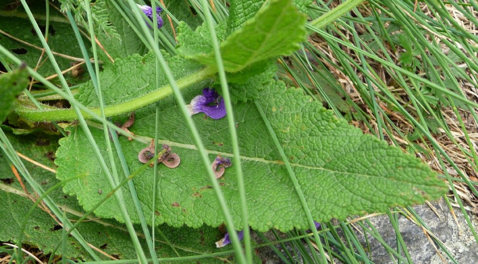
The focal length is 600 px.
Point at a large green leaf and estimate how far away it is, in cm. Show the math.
Pixel: (267, 181)
Opposite edges: (55, 161), (434, 173)
Apparent span = √((434 - 55)² + (173 - 161)²) = 379 px
Actual span ≈ 13.3 cm
Depth = focal length · actual span / apparent span = 600 · 13.3 / 379 = 21.1 cm
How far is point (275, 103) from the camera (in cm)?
22.2
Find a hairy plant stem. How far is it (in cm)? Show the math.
Pixel: (112, 108)
Opposite edges: (22, 116), (215, 71)
Apparent span = √((215 - 22)² + (116 - 71)²) = 198 px
Actual span ≈ 7.2 cm
Depth = focal length · actual span / apparent span = 600 · 7.2 / 198 = 21.8 cm
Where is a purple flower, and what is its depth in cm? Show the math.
Pixel: (208, 104)
Opposite edges: (191, 101), (225, 107)
Apparent span = √((225 - 191)² + (107 - 101)²) = 35 px
Actual span ≈ 1.3 cm
Depth = focal length · actual span / apparent span = 600 · 1.3 / 35 = 22.3 cm
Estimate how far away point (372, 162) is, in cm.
19.8
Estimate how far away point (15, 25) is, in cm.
26.6
